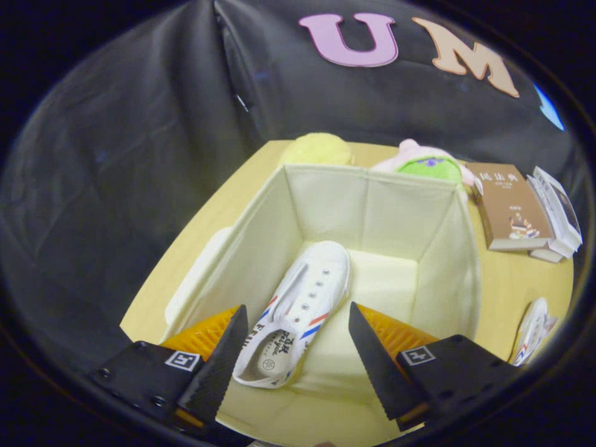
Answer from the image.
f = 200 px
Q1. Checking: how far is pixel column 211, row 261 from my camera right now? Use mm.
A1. 159 mm

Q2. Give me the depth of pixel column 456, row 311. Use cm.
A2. 11.4 cm

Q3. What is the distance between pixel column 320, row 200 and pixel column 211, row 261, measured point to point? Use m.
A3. 0.151 m

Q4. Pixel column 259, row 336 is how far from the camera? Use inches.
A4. 7.4 in

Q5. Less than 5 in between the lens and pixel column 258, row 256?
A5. no

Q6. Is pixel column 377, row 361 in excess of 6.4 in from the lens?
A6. no

